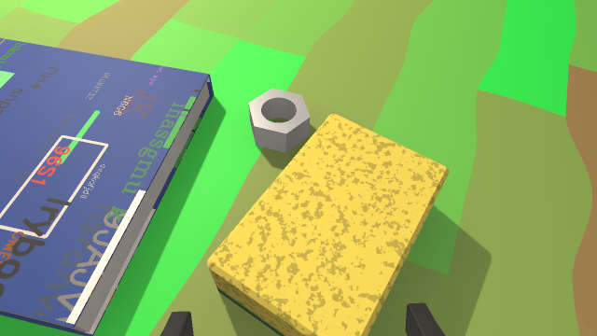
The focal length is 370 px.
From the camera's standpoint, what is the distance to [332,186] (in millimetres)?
168

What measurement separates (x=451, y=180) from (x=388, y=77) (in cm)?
8.9

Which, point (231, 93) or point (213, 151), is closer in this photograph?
point (213, 151)

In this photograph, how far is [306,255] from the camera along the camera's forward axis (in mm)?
148

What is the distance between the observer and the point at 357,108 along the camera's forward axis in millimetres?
241

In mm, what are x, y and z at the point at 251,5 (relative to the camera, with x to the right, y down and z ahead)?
(-39, -133, 307)

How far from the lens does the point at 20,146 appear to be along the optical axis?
0.627ft

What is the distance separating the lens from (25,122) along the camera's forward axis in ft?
0.657

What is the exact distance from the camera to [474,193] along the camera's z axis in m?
0.206

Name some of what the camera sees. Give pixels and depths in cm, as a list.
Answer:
- nut (283, 109): 22.8 cm
- sponge (329, 233): 15.4 cm

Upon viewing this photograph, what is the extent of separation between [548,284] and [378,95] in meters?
0.141

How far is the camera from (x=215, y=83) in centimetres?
25.0

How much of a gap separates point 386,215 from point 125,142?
13.6 cm

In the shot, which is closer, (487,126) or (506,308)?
(506,308)

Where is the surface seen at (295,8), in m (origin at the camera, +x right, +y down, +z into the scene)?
(-0.003, -0.130, 0.306)

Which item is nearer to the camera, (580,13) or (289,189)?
(289,189)

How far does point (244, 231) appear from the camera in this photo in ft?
0.501

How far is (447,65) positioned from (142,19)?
233mm
